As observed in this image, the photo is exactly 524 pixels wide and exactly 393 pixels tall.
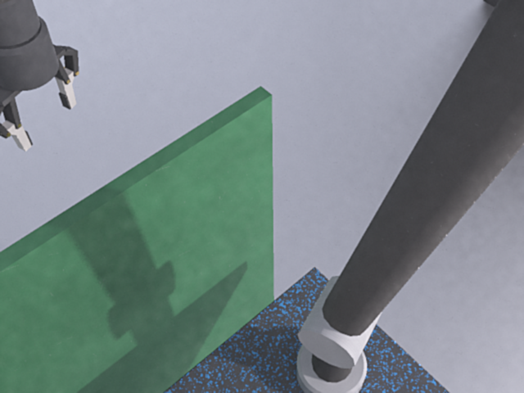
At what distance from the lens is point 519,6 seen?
24.9cm

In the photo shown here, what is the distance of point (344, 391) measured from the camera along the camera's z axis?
2.307ft

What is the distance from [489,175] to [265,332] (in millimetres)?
509

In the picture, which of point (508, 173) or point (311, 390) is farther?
point (508, 173)

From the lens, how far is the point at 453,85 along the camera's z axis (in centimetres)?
30.9

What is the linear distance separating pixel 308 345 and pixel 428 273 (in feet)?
3.477

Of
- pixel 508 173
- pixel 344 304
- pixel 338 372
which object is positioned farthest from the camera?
pixel 508 173

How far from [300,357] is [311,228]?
975mm

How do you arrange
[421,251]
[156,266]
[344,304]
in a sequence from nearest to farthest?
[421,251] < [344,304] < [156,266]

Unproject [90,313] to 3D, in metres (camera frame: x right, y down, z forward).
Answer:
(-0.207, 0.141, 0.702)

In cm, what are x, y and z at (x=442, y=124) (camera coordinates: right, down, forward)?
(10.0, -4.0, 32.2)

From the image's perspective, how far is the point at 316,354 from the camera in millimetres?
630

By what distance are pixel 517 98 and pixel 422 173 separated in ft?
0.289

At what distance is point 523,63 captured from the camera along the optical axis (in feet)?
0.855

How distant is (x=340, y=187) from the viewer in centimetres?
177.6

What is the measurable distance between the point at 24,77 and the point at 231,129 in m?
0.224

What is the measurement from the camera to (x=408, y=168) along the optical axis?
37.1cm

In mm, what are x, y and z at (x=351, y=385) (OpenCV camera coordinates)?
(109, 229, 708)

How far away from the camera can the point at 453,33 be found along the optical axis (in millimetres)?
2177

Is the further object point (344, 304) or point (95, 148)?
point (95, 148)

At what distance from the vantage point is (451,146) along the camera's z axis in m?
0.321

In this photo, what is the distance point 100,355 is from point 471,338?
104.1cm
